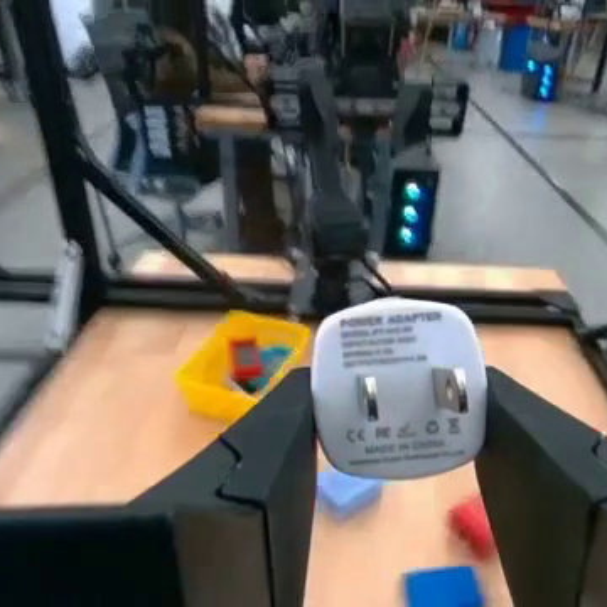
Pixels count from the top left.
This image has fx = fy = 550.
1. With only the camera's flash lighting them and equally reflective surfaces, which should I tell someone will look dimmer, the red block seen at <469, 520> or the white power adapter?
the red block
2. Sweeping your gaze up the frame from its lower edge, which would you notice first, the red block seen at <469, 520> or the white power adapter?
the red block
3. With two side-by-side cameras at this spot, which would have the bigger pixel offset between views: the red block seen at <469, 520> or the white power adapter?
the white power adapter
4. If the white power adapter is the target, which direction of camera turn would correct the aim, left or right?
right
